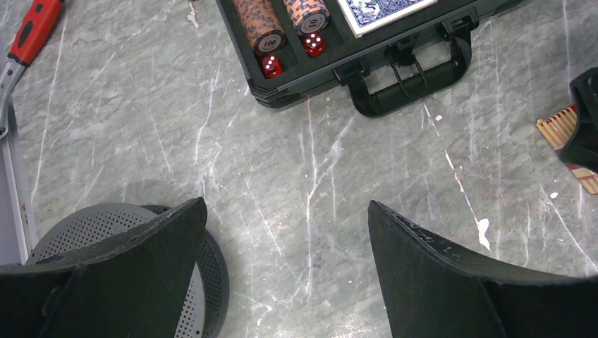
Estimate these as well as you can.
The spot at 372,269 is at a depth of 329 mm.
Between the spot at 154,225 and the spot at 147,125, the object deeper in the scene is the spot at 147,125.
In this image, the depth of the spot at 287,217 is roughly 349 mm.
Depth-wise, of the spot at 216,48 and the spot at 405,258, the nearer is the spot at 405,258.
